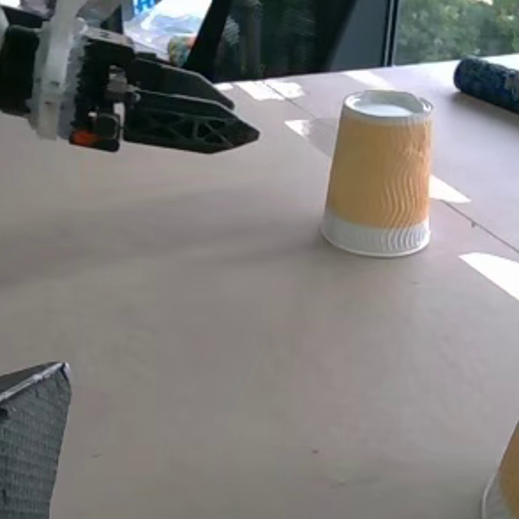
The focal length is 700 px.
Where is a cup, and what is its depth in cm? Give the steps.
Location: (376, 216)
Endpoints: (375, 255), (378, 90)
Span in pixels = sqrt((378 - 375)^2 + (255 - 90)^2) = 165 px
Physical span ≈ 9.6 cm
Distance from the camera = focal length * physical span / span in pixels = 700 * 9.6 / 165 = 40.7 cm
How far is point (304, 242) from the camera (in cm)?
44.2
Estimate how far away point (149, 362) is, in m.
0.339
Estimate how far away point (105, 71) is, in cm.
37.5
